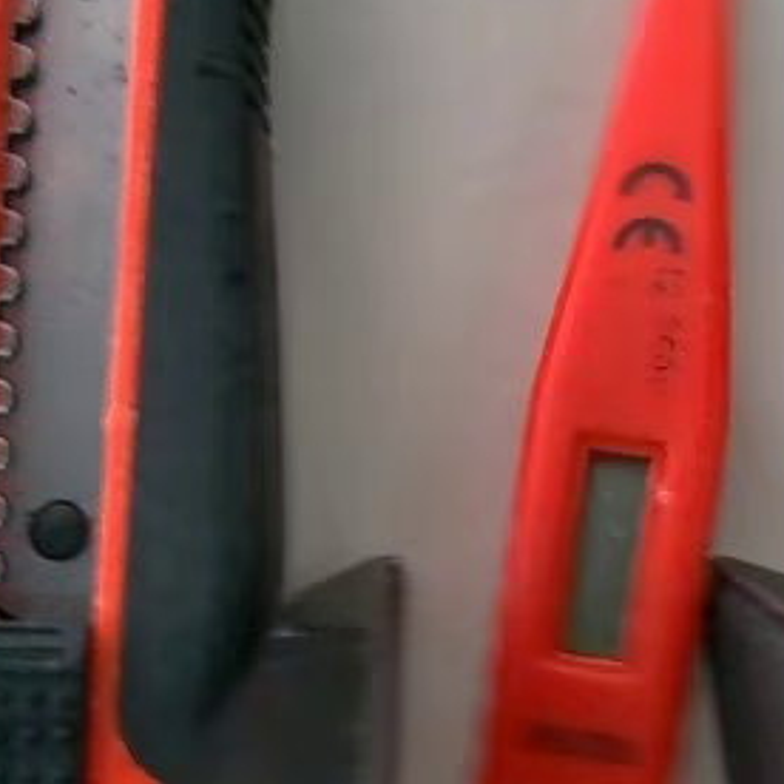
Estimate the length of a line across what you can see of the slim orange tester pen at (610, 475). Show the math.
Actual size ≈ 1.7 cm
Edges: (521, 463), (718, 490)
Apparent size = √((718 - 521)² + (490 - 463)²) = 199 px
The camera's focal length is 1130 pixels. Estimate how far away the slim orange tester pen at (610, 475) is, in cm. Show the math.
Depth = focal length × actual size / apparent size = 1130 × 1.7 / 199 = 9.7 cm
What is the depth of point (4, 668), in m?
0.081
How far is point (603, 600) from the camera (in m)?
0.095
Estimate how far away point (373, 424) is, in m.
0.099
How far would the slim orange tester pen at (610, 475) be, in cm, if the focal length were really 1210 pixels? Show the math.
Depth = focal length × actual size / apparent size = 1210 × 1.7 / 199 = 10.3 cm
